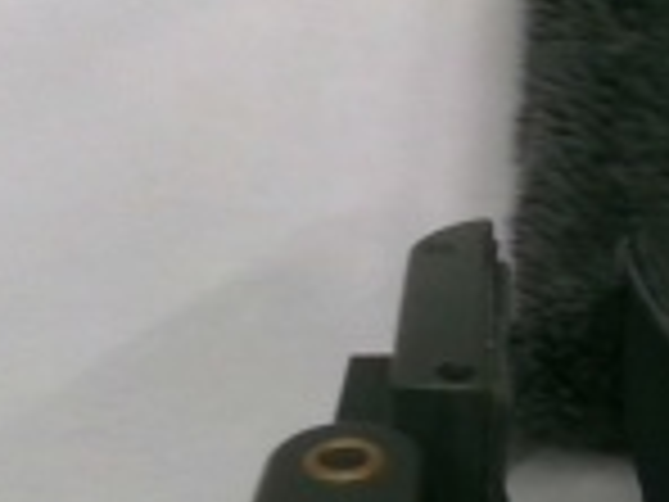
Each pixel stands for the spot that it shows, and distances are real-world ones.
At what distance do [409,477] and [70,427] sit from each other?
0.218ft

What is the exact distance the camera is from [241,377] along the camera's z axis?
12.4 cm

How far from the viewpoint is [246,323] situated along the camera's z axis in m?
0.127

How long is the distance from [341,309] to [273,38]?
0.044 m

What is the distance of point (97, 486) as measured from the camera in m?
0.118

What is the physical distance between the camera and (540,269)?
10.8 centimetres

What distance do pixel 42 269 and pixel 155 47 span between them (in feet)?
0.120

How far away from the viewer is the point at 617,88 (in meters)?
0.126

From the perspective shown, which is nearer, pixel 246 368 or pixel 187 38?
pixel 246 368

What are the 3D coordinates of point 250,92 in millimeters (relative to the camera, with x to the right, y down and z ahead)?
(-11, -22, 142)

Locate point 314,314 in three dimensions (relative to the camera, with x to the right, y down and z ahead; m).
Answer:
(-0.002, 0.008, 0.127)

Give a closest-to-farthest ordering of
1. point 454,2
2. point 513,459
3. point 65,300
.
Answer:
point 513,459
point 65,300
point 454,2

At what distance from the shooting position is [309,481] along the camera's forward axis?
0.066 metres

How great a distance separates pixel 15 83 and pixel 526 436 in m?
0.087

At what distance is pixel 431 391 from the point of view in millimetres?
72

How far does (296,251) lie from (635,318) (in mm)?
54

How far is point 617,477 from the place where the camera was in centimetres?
10.5

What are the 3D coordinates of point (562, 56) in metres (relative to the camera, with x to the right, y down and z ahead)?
(0.031, -0.026, 0.129)

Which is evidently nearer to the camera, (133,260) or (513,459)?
(513,459)

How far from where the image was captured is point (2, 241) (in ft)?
0.433

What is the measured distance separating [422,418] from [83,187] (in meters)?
0.077

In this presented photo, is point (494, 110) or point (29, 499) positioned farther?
point (494, 110)

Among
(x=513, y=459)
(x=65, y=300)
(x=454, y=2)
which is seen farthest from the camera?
(x=454, y=2)
